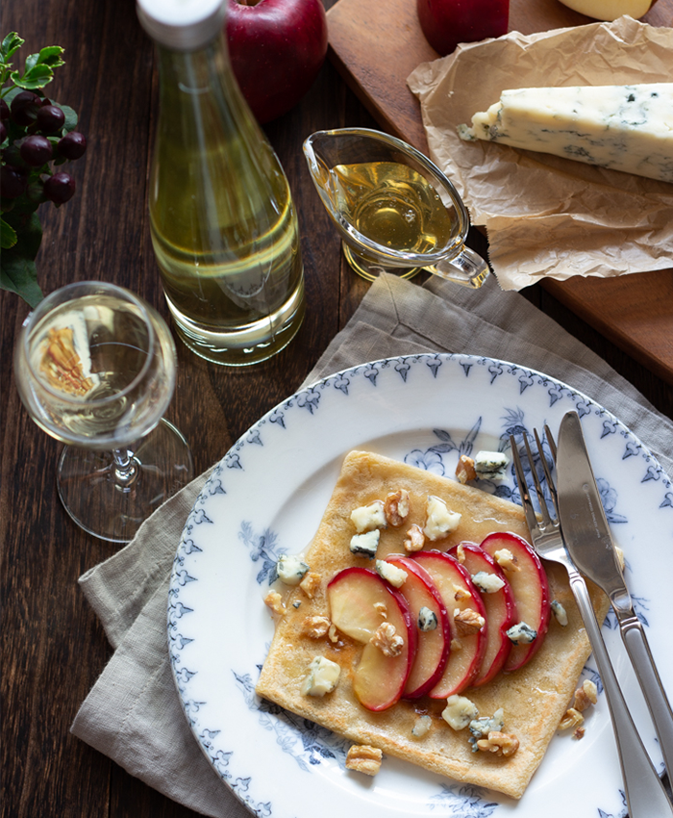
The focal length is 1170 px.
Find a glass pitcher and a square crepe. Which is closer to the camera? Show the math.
Glass pitcher: pixel (392, 207), depth ≈ 63.6 cm
Square crepe: pixel (395, 726), depth ≈ 54.2 cm
Comparison: 54.2 < 63.6
Answer: square crepe
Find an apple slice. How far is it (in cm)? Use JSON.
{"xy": [461, 600], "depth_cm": 54.4}
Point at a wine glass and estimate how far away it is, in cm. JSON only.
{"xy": [105, 404], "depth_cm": 49.0}
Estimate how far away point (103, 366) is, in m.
0.539
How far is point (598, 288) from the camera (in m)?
0.615
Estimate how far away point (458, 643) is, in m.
0.542
